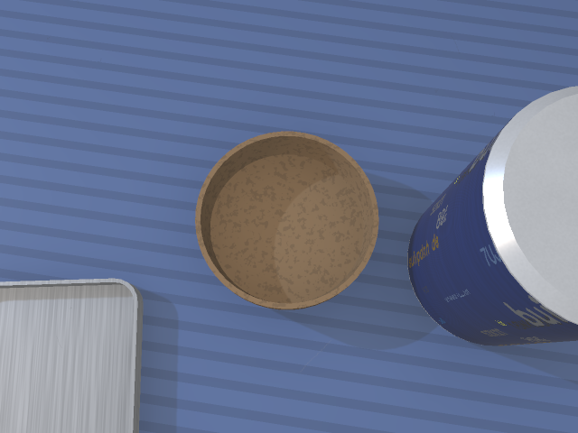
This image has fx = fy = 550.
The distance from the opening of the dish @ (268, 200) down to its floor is 0.019 meters.
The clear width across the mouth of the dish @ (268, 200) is 0.075 meters.
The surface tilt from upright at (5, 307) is 90°.
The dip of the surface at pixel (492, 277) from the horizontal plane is 90°.
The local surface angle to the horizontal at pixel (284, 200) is 0°.
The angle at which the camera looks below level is 75°.
